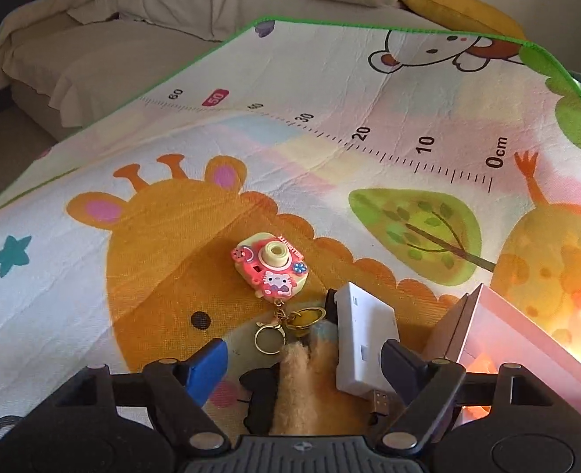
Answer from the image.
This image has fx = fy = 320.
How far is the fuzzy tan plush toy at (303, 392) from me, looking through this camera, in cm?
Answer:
~16 cm.
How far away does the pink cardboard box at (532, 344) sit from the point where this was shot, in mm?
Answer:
~185 mm.
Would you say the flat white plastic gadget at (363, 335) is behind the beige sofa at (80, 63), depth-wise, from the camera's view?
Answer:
Nope.
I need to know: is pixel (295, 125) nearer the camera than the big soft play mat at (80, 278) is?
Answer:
Nope.
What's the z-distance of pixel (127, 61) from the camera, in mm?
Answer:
~808 mm.
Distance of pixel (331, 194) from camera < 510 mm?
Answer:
Yep.
